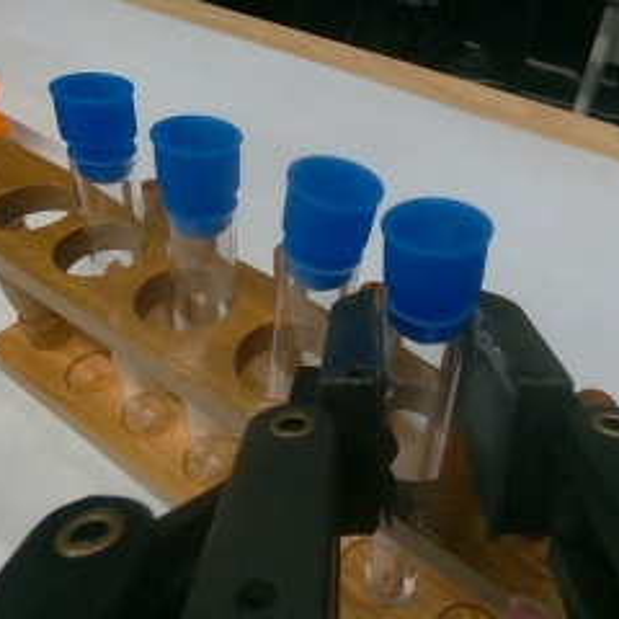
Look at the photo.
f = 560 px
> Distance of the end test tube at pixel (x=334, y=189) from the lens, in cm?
It's roughly 8cm from the lens.
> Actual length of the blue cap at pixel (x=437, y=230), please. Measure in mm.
Best guess, 19mm.
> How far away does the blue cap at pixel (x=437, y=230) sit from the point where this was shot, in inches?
The blue cap at pixel (x=437, y=230) sits about 3in away.
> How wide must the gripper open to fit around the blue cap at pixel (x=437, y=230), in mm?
Looks like 13mm.
